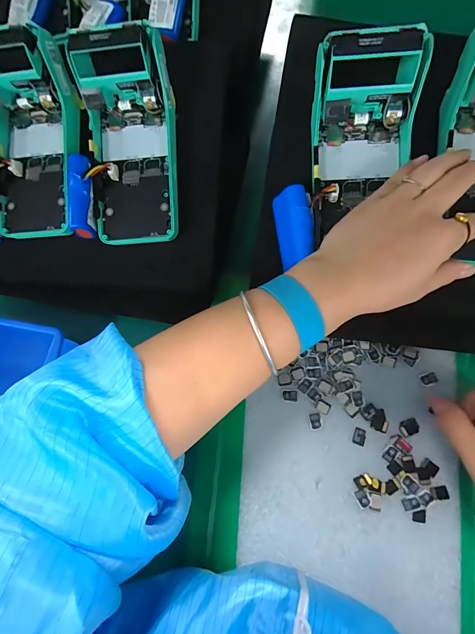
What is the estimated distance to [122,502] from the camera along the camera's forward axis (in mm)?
156

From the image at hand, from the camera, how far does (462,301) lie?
294mm

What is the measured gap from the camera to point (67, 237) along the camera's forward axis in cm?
31.6

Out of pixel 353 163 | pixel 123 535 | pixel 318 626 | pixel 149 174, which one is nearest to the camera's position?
pixel 123 535

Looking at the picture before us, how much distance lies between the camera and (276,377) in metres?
0.324

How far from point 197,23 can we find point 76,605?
506mm

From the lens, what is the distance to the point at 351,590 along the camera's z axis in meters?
0.268

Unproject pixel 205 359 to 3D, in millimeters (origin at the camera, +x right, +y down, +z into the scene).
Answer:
(-20, 27, 201)

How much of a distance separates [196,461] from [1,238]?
0.298 m

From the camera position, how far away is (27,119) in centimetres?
31.7

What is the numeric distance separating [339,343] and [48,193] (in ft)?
1.075

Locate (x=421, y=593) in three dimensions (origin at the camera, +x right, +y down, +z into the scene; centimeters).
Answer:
(15.1, 22.6, 26.2)

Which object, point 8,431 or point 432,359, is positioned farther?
point 432,359

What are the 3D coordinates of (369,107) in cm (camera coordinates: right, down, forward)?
(10.5, -16.5, 25.3)

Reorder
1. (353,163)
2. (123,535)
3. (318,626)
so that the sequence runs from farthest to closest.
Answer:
(353,163), (318,626), (123,535)

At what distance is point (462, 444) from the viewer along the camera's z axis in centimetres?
24.8

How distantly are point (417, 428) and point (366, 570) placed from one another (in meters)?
0.127

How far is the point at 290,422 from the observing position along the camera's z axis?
309 millimetres

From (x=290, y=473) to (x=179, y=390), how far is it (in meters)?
0.170

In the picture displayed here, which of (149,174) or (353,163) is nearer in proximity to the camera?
(353,163)

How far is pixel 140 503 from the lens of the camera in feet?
0.524

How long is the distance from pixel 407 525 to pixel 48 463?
0.289 m

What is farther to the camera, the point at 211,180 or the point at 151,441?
the point at 211,180
